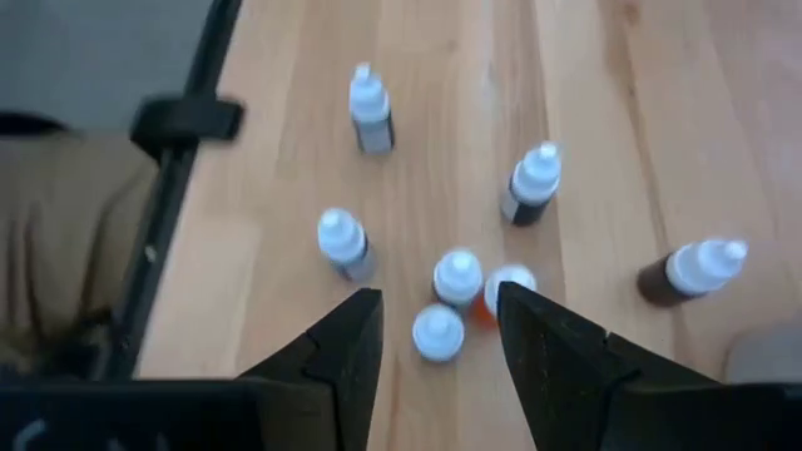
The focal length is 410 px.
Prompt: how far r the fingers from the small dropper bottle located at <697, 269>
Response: approximately 9.6 cm

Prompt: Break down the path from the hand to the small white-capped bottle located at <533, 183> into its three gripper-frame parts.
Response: 4.0 cm to the right; 1.6 cm up; 5.8 cm forward

